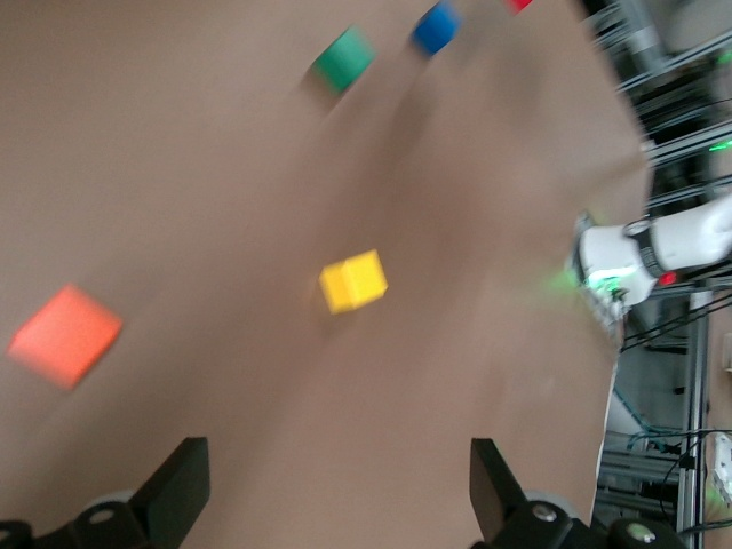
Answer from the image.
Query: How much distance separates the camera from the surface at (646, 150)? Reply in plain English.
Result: The z-distance from the camera to the surface at (646, 150) is 1.410 metres.
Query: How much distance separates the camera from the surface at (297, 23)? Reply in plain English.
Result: The z-distance from the camera to the surface at (297, 23) is 0.578 metres.
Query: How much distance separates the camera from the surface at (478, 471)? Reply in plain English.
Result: The z-distance from the camera to the surface at (478, 471) is 0.137 metres.
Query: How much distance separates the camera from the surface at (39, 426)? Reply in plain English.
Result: The z-distance from the camera to the surface at (39, 426) is 0.341 metres.
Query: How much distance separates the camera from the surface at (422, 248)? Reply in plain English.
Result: The z-distance from the camera to the surface at (422, 248) is 0.654 metres.
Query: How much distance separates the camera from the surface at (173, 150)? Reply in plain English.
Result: The z-distance from the camera to the surface at (173, 150) is 0.445 metres.
